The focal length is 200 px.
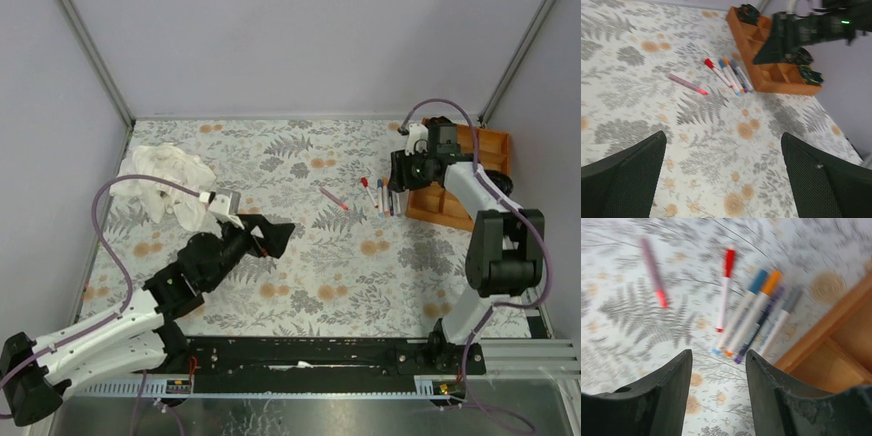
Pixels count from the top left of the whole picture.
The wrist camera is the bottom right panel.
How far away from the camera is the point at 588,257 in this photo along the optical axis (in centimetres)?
29.5

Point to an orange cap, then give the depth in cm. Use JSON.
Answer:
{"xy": [772, 282], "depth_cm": 23.9}

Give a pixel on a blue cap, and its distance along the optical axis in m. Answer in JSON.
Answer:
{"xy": [759, 279], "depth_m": 0.245}

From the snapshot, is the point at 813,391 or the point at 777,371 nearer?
the point at 813,391

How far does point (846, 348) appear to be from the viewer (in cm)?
23.9

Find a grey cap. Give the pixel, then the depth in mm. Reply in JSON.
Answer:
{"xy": [792, 299], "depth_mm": 248}

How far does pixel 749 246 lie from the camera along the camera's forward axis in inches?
9.94

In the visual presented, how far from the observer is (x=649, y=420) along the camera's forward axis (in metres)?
0.06

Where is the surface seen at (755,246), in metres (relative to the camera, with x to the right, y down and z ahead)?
(0.037, -0.102, 0.251)

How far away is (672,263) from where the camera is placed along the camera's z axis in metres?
0.27

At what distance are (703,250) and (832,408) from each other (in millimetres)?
257

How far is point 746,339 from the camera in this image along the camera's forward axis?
0.833 feet

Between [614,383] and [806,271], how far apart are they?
1.064ft

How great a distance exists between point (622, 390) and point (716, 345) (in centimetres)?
19.7

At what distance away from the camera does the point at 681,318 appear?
0.905ft

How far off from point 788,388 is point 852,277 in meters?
0.22

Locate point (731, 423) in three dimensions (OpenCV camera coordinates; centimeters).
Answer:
(0.7, 13.6, 27.5)

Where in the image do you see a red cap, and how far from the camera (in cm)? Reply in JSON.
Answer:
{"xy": [729, 262], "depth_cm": 24.8}

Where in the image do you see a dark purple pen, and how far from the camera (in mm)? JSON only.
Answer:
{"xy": [761, 322], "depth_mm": 250}

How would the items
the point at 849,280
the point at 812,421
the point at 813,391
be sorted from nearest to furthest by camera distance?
the point at 812,421 < the point at 813,391 < the point at 849,280

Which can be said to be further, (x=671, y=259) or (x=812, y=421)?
(x=671, y=259)

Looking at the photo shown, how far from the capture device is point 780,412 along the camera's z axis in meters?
0.07
